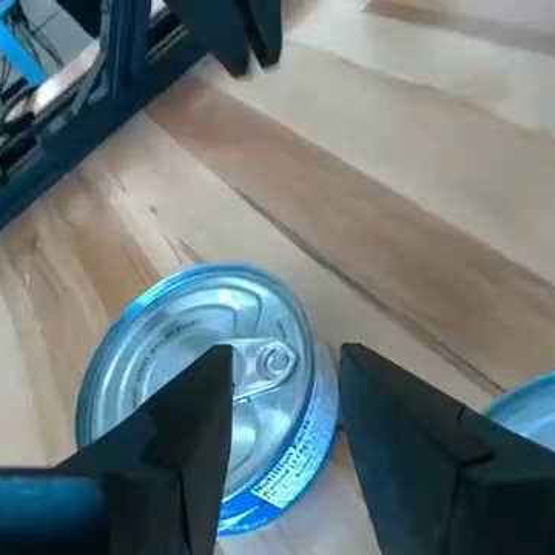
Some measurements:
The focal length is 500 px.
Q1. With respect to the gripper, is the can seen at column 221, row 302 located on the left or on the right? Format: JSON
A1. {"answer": "left"}

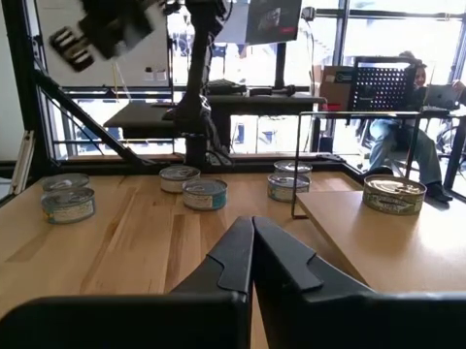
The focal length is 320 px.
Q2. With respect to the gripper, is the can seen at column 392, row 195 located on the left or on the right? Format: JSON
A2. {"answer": "right"}

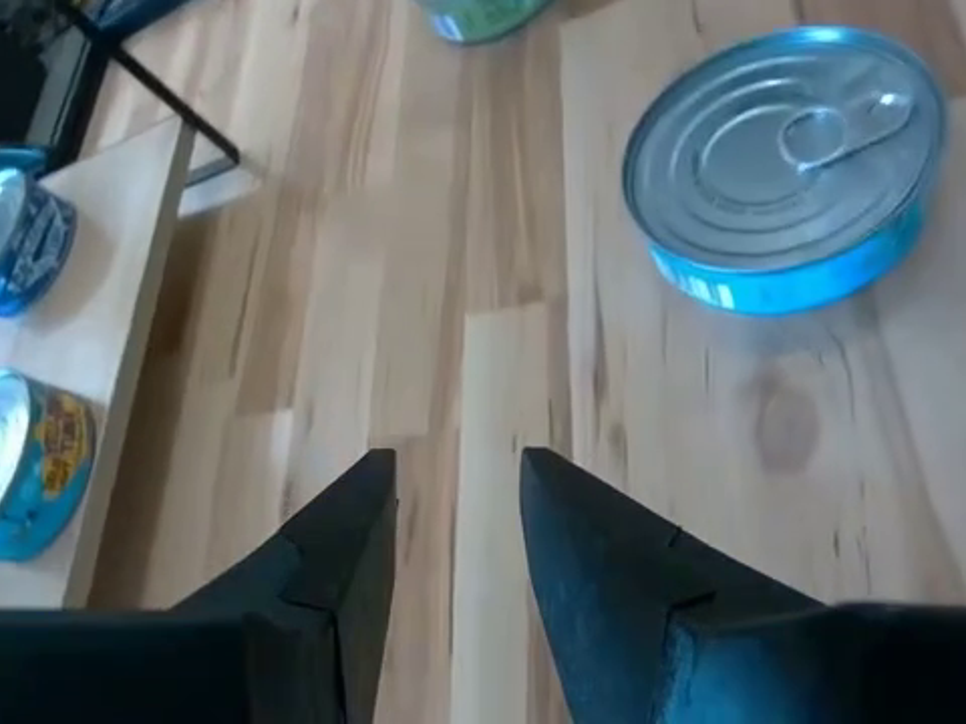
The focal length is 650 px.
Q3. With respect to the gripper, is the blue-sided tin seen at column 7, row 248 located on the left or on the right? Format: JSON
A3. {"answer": "left"}

